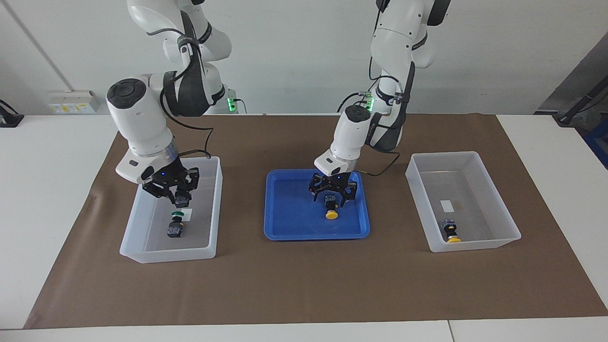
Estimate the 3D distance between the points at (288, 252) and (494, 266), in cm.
62.6
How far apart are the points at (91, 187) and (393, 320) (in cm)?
105.9
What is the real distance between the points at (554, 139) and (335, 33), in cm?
114.4
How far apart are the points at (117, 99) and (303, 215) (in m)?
0.619
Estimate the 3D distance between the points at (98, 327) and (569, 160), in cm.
169.5
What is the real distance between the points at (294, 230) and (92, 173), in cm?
75.5
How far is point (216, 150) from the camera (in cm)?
112.6
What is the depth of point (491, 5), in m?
1.526
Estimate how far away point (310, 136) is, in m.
1.180
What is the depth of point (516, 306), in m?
0.823
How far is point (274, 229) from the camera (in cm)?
93.3
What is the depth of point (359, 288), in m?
0.837
